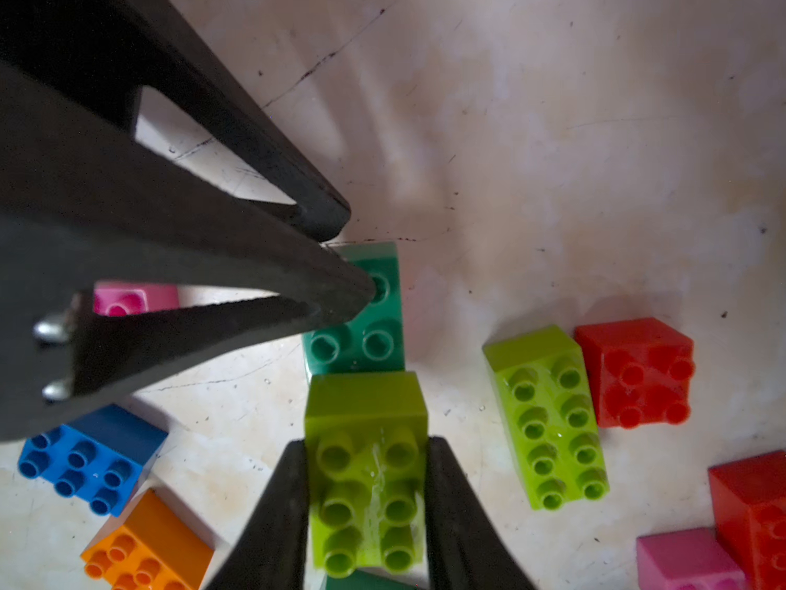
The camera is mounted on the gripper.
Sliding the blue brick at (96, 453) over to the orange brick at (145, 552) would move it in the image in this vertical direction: down.
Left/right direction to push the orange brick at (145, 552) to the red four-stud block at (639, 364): right.
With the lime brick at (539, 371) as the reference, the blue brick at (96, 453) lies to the left in the picture.
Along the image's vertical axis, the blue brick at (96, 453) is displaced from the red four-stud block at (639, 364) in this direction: down.
